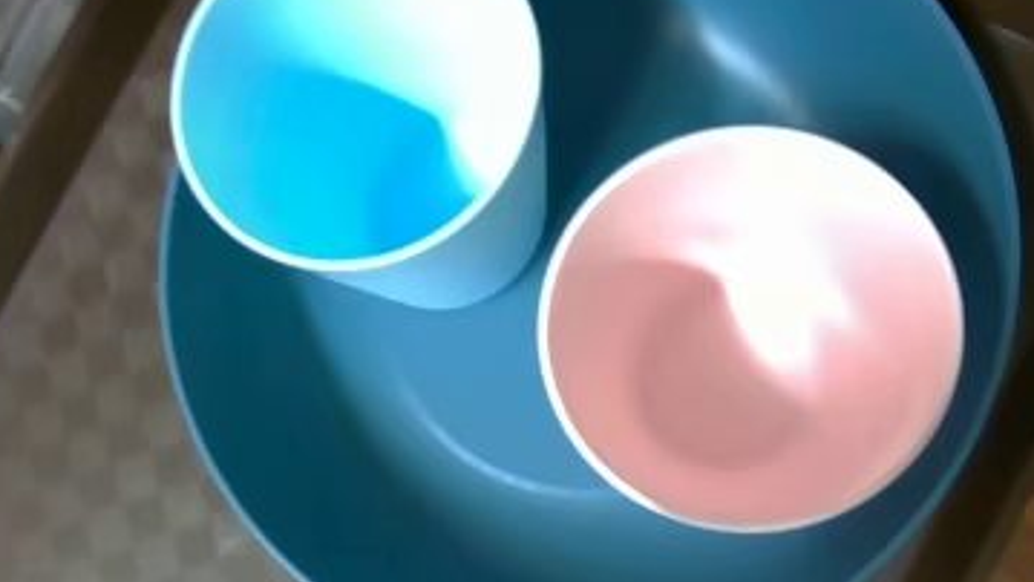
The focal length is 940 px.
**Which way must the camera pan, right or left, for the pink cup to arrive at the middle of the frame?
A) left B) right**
B

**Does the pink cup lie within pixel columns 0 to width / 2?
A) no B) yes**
A

